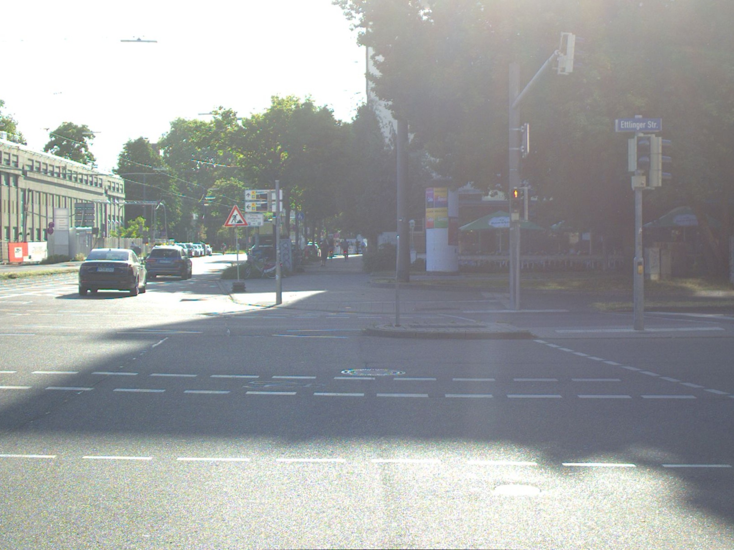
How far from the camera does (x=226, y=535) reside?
8.58 meters

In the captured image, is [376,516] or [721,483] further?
[721,483]

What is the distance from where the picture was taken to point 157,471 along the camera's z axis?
10.9 m

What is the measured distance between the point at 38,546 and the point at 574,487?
12.8ft

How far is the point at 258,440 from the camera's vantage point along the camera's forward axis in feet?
42.1

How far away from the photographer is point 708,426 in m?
14.1

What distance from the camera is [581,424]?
14142 mm

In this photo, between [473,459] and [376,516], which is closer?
[376,516]

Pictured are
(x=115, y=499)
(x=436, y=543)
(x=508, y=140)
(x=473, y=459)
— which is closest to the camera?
(x=436, y=543)

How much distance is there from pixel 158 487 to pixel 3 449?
2.10 metres

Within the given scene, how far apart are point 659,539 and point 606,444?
408cm

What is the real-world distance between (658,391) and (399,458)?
243 inches

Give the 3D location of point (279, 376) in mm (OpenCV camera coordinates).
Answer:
(-1025, 1182, 18475)

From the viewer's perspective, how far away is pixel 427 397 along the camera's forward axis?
1642 cm

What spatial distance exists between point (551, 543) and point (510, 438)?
4536mm

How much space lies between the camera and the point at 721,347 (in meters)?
22.6

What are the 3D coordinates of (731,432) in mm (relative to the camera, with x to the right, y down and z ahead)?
(3180, 1367, 13692)

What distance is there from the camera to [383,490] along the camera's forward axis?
10235 mm

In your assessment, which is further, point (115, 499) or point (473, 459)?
point (473, 459)

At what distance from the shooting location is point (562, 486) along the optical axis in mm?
10562

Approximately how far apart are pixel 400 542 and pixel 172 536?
4.05 ft

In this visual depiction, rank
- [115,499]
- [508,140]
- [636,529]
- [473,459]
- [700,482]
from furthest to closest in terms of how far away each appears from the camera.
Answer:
[508,140] → [473,459] → [700,482] → [115,499] → [636,529]

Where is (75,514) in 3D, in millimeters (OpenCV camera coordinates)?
(-1696, 1381, 9157)
